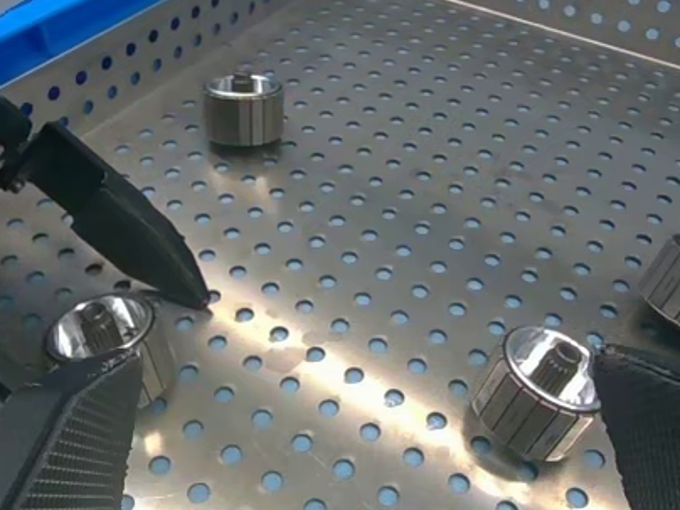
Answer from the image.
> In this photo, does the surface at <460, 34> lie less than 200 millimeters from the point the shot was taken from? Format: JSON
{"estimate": false}
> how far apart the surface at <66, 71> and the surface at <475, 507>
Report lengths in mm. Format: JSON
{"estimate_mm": 246}
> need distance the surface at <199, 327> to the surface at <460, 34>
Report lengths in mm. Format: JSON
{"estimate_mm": 262}
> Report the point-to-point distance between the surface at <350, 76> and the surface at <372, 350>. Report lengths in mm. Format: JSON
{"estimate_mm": 184}
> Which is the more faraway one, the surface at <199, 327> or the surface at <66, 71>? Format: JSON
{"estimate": "surface at <66, 71>"}
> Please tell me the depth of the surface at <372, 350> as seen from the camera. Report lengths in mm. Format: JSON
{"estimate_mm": 237}
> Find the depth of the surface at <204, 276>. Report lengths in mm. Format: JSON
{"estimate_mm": 253}
